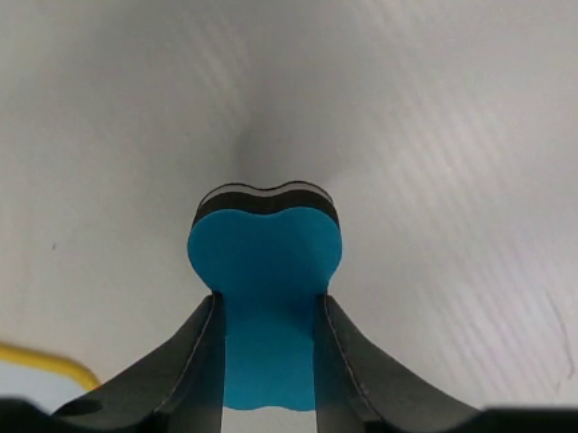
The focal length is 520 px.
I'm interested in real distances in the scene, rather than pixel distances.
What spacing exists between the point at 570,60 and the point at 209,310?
131mm

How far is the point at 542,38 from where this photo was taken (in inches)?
6.33

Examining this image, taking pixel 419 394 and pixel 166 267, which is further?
pixel 166 267

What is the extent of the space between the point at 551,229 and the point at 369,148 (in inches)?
2.85

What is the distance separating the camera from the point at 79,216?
19.3 cm

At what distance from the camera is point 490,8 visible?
15.8 cm

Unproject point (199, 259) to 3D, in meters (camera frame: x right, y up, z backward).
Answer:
(-0.023, -0.011, -0.133)

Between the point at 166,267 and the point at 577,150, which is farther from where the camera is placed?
the point at 166,267

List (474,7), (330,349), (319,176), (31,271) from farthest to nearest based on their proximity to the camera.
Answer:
(31,271)
(319,176)
(474,7)
(330,349)

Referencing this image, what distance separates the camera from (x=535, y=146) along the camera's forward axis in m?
0.175

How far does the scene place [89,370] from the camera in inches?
8.90

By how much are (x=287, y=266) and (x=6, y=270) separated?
5.30 inches

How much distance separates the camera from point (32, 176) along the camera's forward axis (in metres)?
0.187

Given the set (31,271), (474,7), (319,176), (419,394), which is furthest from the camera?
(31,271)

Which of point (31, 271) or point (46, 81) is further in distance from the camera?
point (31, 271)

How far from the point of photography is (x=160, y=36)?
165mm

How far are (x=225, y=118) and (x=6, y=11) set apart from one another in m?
0.076

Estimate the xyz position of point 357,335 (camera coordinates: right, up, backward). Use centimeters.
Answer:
(1.4, -2.5, -10.9)

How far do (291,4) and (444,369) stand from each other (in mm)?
153

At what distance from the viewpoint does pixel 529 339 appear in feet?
0.683

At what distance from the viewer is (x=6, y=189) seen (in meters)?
0.190

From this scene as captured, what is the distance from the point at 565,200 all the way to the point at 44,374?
0.224 m

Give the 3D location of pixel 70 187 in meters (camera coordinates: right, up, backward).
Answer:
(-0.080, 0.011, -0.189)
